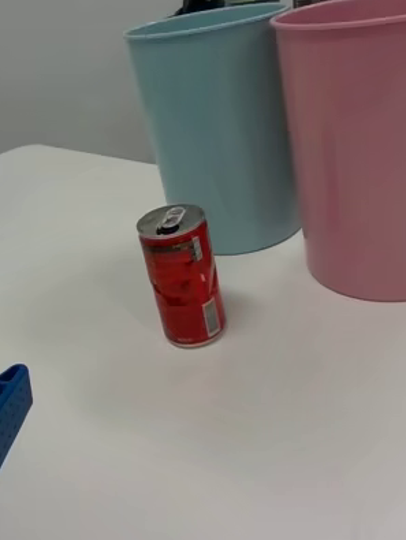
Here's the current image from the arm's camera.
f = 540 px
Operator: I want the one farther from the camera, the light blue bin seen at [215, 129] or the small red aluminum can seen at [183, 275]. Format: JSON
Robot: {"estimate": "light blue bin"}
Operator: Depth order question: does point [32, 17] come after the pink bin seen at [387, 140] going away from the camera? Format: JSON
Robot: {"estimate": true}
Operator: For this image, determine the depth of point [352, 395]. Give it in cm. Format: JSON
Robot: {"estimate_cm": 36}
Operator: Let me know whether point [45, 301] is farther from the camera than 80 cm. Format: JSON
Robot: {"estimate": false}
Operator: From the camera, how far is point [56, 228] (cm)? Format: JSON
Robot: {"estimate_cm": 68}
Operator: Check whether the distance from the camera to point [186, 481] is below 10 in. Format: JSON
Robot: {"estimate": false}
